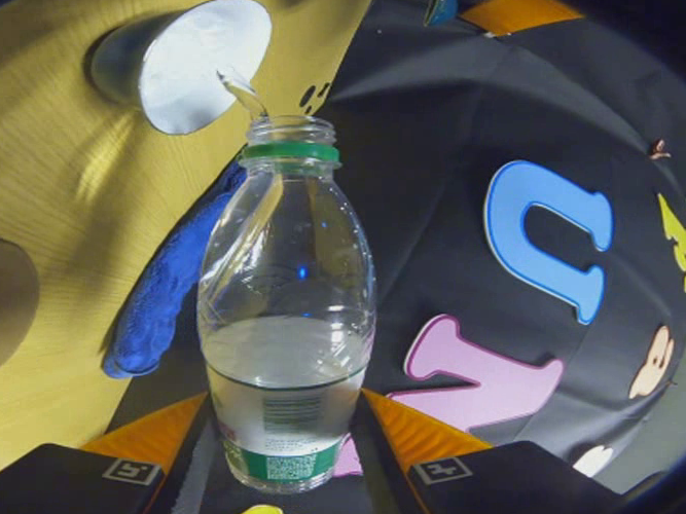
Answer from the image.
The z-distance from the camera to the surface at <295, 147> is ten centimetres.
From the camera's viewpoint, the farther of the surface at <335, 508> and the surface at <386, 512> is the surface at <335, 508>.
In the real scene, the surface at <444, 94> and the surface at <184, 488> are separated by sixty-eight centimetres, point to point.
From the viewpoint of this photo, the surface at <444, 94> is forty-nine centimetres away.
